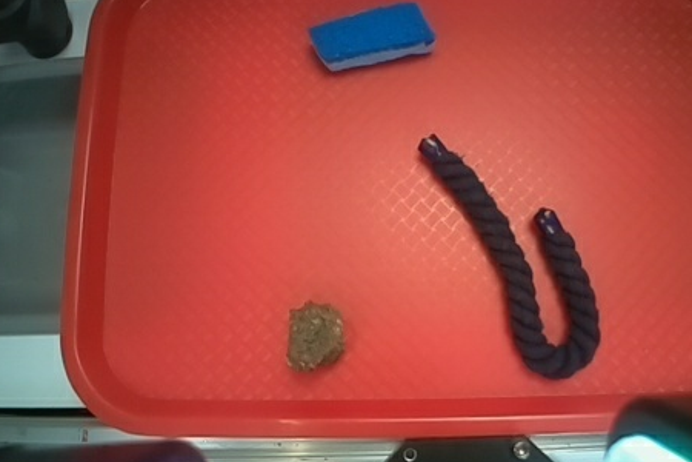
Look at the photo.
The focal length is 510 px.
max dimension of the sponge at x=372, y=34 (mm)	72
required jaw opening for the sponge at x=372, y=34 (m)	0.03
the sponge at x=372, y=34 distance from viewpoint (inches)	12
